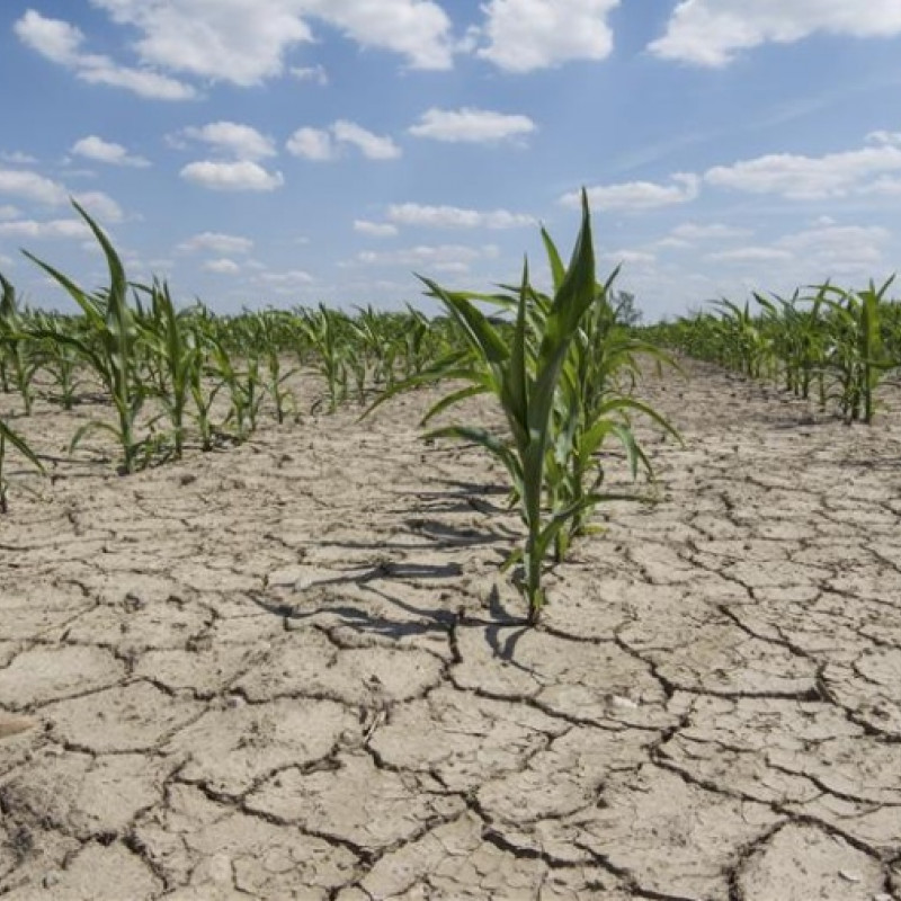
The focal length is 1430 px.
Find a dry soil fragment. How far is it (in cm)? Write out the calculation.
Pixel: (355, 802)
Opposite edges: (251, 795), (463, 809)
Apparent size = √((463 − 251)² + (809 − 795)²) = 212 px
Physical size ≈ 13.7 cm
Depth = focal length × physical size ÷ apparent size = 1430 × 13.7 ÷ 212 = 92.4 cm
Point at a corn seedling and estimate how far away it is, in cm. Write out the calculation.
Pixel: (532, 399)
Opposite edges: (535, 622), (582, 196)
Apparent size = √((582 − 535)² + (622 − 196)²) = 429 px
Physical size ≈ 35.0 cm
Depth = focal length × physical size ÷ apparent size = 1430 × 35.0 ÷ 429 = 116.7 cm
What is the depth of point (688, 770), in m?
0.953
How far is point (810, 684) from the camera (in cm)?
106.3
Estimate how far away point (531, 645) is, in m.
1.128
